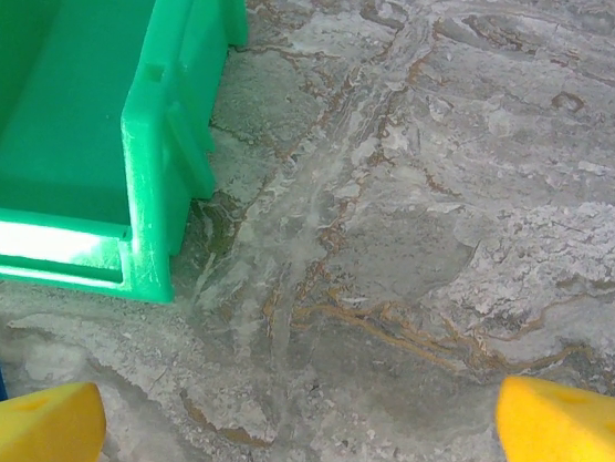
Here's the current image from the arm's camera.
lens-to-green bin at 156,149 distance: 125 millimeters
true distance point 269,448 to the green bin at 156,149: 113 millimeters
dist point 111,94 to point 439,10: 179 millimeters
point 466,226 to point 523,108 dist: 72 millimeters
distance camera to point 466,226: 190 millimeters
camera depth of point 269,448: 158 millimeters
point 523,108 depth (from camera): 212 millimeters
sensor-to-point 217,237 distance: 189 millimeters
